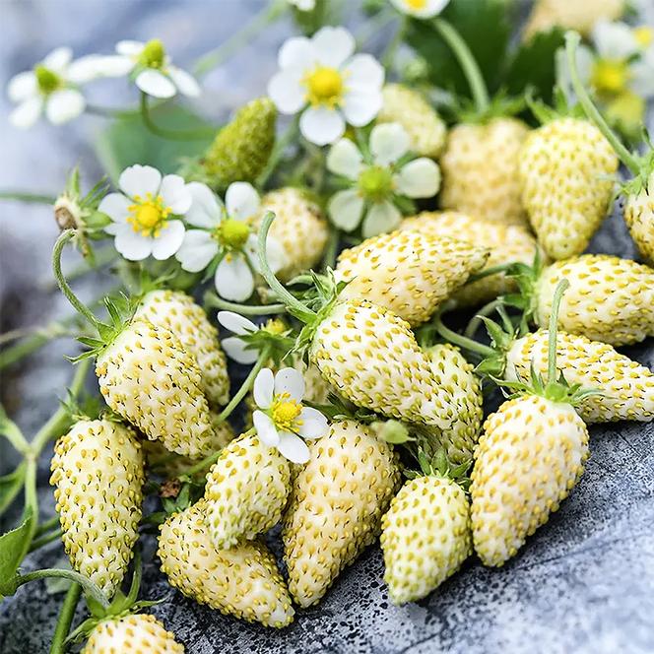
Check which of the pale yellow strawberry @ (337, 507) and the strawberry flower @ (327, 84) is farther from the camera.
The strawberry flower is further away.
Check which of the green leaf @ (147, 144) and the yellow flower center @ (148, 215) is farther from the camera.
The green leaf is further away.
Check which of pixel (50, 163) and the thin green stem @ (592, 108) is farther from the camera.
Pixel (50, 163) is further away.
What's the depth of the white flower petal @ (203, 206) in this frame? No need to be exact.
Somewhere near 7 in.
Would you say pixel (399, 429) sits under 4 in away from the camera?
no
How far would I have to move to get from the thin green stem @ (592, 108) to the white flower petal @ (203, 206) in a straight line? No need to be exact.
They're about 2 in apart.
